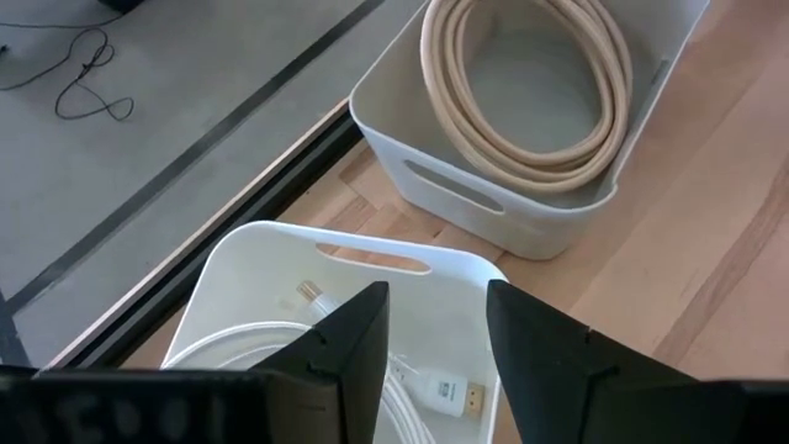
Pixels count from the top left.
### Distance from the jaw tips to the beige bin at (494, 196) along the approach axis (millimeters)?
Close to 85 mm.

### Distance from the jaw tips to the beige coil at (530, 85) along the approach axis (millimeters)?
Close to 217 mm.

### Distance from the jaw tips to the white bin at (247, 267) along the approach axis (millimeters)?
Close to 84 mm.

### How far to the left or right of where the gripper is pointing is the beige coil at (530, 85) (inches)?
It's 3.5 in to the right.

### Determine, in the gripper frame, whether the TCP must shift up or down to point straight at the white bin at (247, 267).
The gripper should go down.

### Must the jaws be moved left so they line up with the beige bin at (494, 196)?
no

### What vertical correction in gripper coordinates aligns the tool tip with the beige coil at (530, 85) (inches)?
Shift 2.1 in up.

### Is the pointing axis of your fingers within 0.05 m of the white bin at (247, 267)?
no

